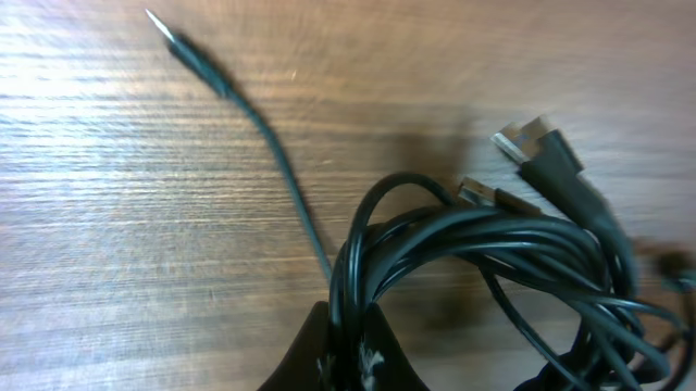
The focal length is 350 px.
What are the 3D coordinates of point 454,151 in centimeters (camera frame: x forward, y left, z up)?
(13.6, -4.1, 1.7)

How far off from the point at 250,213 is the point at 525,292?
11.9 centimetres

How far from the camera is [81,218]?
0.371ft

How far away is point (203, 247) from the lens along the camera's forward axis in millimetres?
122

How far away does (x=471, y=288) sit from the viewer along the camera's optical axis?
145 millimetres

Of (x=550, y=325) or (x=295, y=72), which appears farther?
(x=550, y=325)

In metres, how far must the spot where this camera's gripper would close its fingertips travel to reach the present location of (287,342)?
0.048

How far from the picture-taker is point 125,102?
112mm

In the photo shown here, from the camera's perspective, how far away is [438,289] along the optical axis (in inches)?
5.58

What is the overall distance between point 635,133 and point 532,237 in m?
0.095

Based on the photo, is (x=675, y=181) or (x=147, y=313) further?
(x=675, y=181)

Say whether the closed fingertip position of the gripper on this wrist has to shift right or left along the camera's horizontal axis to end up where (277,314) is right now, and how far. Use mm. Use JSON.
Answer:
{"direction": "left", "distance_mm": 25}

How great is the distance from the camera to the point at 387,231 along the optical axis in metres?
0.102

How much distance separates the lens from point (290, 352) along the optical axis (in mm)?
66

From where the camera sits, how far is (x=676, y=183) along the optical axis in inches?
6.30

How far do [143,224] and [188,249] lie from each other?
17mm

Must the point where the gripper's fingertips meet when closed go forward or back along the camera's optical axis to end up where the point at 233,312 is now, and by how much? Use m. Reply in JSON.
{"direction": "forward", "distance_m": 0.031}

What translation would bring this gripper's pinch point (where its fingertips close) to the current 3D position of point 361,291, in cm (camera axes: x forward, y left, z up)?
(-0.2, -0.4, 0.9)

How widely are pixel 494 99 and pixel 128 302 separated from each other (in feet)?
0.499

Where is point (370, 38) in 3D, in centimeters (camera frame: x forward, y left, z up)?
(12.5, -0.8, 5.6)

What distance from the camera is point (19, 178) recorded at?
0.355 feet

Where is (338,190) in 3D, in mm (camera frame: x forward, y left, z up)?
(129, 4, 2)

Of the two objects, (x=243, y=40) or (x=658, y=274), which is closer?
(x=243, y=40)

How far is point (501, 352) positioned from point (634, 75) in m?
0.132

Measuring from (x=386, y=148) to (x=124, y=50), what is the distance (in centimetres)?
9.2
